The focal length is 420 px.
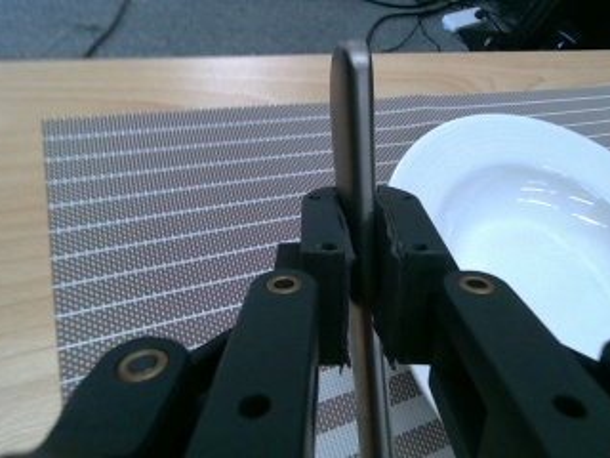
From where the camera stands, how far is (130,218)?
0.193m

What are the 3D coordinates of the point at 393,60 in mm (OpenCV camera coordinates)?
(64, -122, 296)

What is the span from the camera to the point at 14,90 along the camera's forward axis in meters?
0.213

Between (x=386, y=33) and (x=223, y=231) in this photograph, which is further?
(x=386, y=33)

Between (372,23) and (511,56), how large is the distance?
123.3 centimetres

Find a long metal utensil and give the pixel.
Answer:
[353, 123]

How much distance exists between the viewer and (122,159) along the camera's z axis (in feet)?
0.679

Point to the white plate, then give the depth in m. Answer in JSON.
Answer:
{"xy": [546, 229], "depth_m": 0.236}

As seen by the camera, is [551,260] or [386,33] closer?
[551,260]

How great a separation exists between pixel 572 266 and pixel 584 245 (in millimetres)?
18

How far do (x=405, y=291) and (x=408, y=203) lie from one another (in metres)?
0.027

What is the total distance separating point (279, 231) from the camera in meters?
0.206

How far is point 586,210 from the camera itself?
23.7 cm

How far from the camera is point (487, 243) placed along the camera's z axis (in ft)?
0.732

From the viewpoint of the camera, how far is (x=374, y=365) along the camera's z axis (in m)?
0.097

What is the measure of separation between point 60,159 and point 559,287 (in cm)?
26.4

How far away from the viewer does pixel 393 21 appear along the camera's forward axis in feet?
4.797

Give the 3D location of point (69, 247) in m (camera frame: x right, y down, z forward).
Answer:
(-0.099, 0.008, 0.181)

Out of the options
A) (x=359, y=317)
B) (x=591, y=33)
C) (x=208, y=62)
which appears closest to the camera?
(x=359, y=317)
